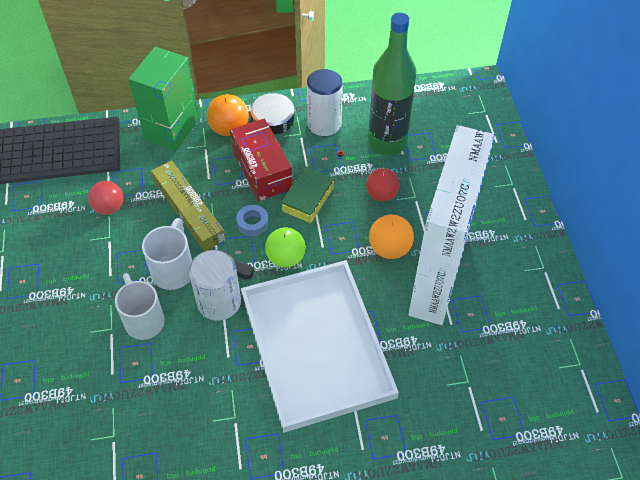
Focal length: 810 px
Okay, the can near column 324, row 102 versus the spot at pixel column 439, row 272: which one's closer to the camera?
Options: the can near column 324, row 102 | the spot at pixel column 439, row 272
the spot at pixel column 439, row 272
How far off is the spot at pixel column 262, row 178 from whoever took this picture?
Options: 6.91 m | 1.43 m | 3.14 m | 0.65 m
1.43 m
How far do you reckon the ball near column 105, row 197 is from the box near column 164, row 98?
Options: 0.12 m | 0.20 m
0.20 m
What depth would a depth sensor at the camera report for the ball near column 105, row 197?
Options: 1.42 m | 0.66 m | 3.04 m
1.42 m
Compute the depth of the box near column 164, row 98 in camera coordinates.
Options: 2.27 m | 0.90 m | 3.61 m | 1.43 m
1.43 m
what depth is the spot at pixel column 167, row 93 at
Options: 2.45 m | 1.43 m
1.43 m
For this image, determine the depth of the spot at pixel column 227, row 200.
Options: 2.92 m | 1.48 m | 0.75 m
1.48 m
I want to know how far the spot at pixel column 410, row 230 is from the camera.
Options: 2.09 m | 1.37 m
1.37 m
